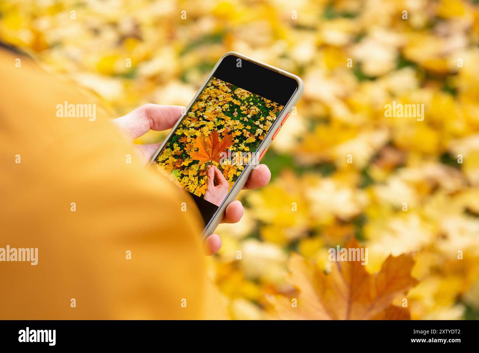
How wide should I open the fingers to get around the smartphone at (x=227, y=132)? 7.9 cm
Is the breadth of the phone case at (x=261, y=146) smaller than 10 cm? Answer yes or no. yes
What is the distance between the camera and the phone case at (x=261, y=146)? 49.4 cm
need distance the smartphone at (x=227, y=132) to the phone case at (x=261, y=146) 3.2 cm
